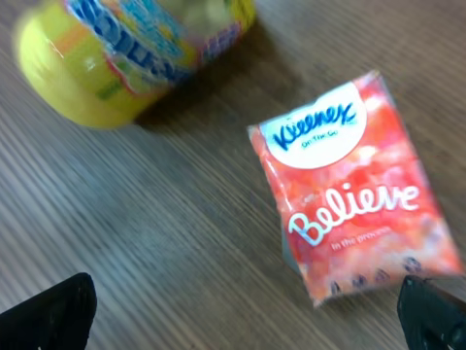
To center the yellow container at <107, 52> on the gripper's axis, what sideways and vertical motion is required? In m, please. Reply in plain English.
Approximately 0.053 m to the left and 0.064 m up.
Tell me if the tool tip is pointed at the packet at <368, 233> with no more than 0.03 m of miss. (Y/N)
N
the depth at the packet at <368, 233>? In m, please. Reply in plain English.
0.103 m from the camera.
